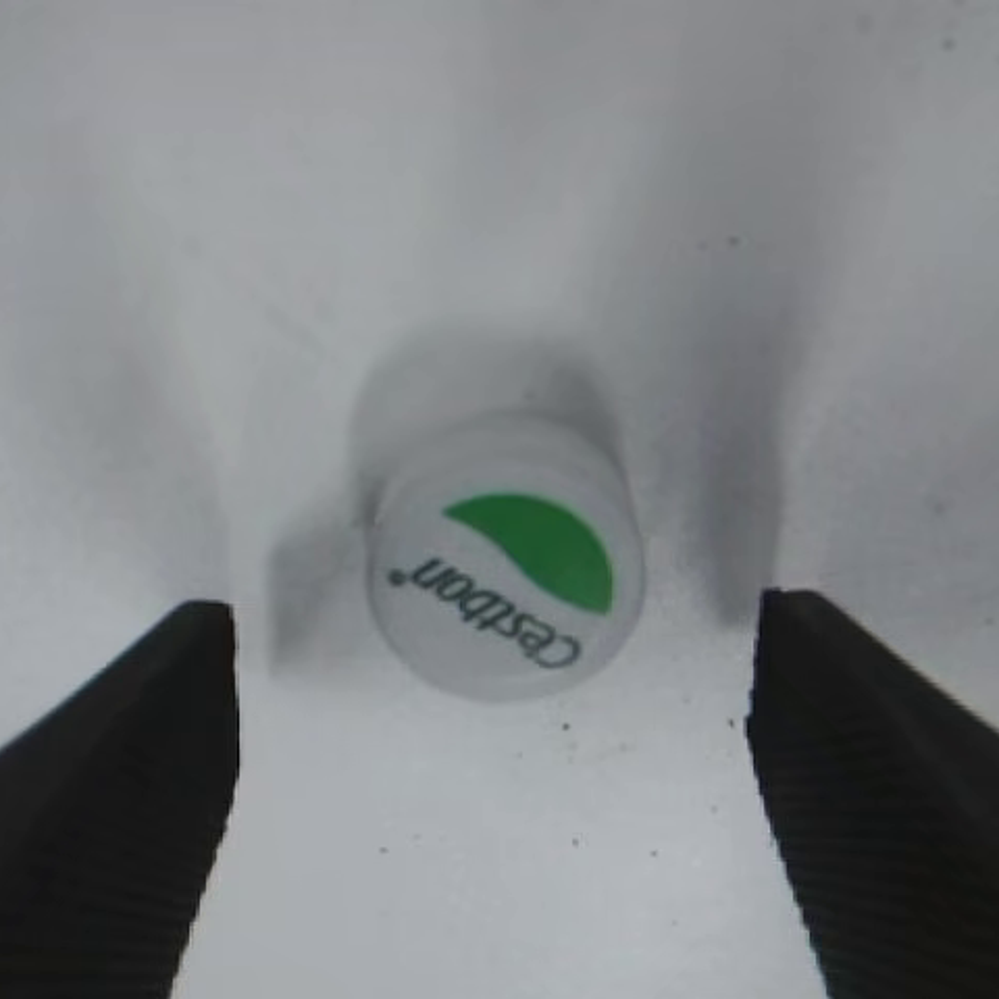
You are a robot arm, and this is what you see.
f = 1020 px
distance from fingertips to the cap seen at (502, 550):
0.8 inches
